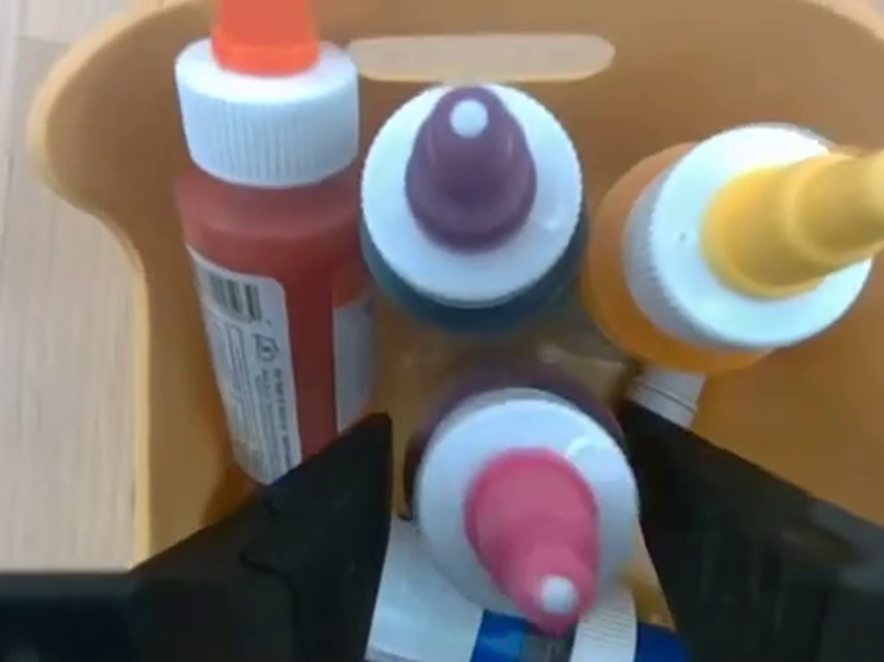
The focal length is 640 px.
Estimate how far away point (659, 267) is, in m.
0.080
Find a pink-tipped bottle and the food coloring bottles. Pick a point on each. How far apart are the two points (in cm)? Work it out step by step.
Pink-tipped bottle: pixel (526, 495), depth ≈ 7.4 cm
Food coloring bottles: pixel (464, 217), depth ≈ 7.5 cm
Gap across the image ≈ 3.3 cm
Depth gap = 7.5 − 7.4 = 0.1 cm
Total distance = √(gap across the image² + depth gap²) = √(3.3² + 0.1²) = 3.3 cm
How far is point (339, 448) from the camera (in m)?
0.090
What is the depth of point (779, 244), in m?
0.067
